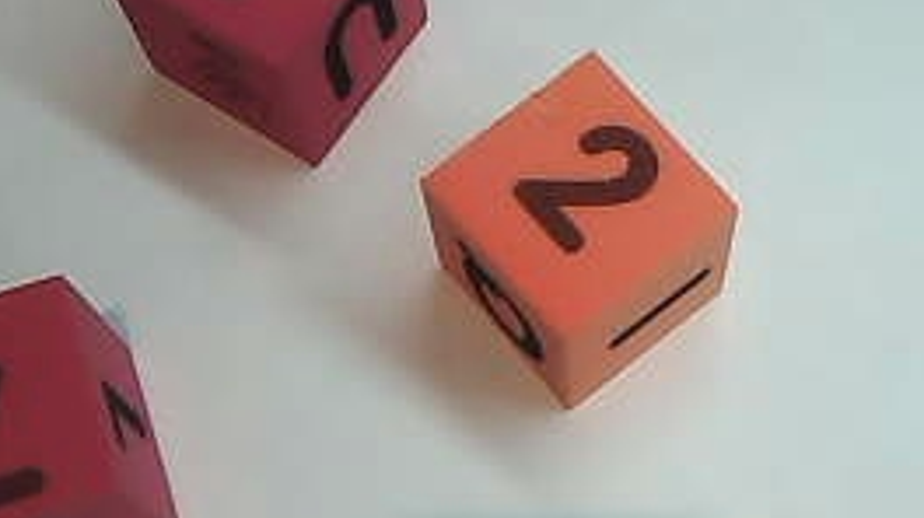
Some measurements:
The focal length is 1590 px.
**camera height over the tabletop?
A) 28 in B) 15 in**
B) 15 in

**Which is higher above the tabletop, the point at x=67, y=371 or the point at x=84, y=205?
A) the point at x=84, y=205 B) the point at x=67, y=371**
B) the point at x=67, y=371

